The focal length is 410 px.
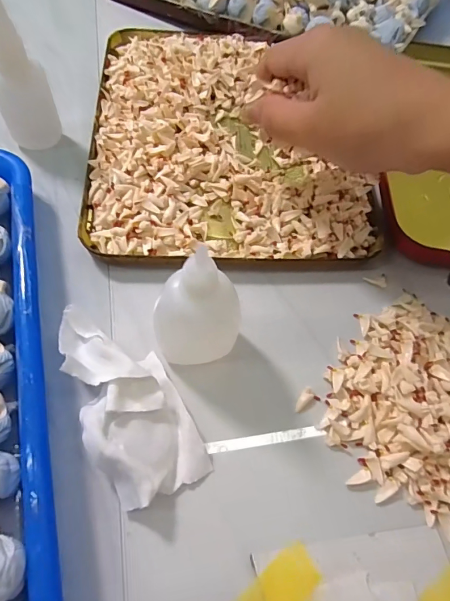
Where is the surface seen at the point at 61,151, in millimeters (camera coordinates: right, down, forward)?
(-123, -112, 309)

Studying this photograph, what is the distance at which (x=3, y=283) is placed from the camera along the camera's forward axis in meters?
0.224

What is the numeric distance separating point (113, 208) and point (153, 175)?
0.128 ft

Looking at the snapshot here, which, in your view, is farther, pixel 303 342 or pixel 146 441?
pixel 303 342

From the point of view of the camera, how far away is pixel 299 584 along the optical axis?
0.621 feet

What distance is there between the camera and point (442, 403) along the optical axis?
22.0 cm

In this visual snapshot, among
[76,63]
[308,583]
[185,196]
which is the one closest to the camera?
[308,583]

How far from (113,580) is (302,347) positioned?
0.499ft

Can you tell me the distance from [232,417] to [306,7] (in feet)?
1.107

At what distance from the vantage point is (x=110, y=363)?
0.217 meters

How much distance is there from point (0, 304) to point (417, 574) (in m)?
0.243

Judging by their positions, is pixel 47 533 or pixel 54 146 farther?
pixel 54 146

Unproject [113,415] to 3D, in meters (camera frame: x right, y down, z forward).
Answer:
(-0.057, 0.059, 0.210)

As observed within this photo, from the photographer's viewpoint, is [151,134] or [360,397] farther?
[151,134]

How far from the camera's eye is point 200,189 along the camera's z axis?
0.982 ft

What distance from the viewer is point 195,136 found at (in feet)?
1.028

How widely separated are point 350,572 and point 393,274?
0.583 ft

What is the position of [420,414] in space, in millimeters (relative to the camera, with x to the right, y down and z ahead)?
(104, 61, 219)

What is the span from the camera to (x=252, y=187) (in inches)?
11.60

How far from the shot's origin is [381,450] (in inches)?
8.65

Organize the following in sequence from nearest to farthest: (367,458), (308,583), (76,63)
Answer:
(308,583) < (367,458) < (76,63)

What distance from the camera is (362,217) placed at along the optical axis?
27.5 centimetres

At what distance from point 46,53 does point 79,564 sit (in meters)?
0.384
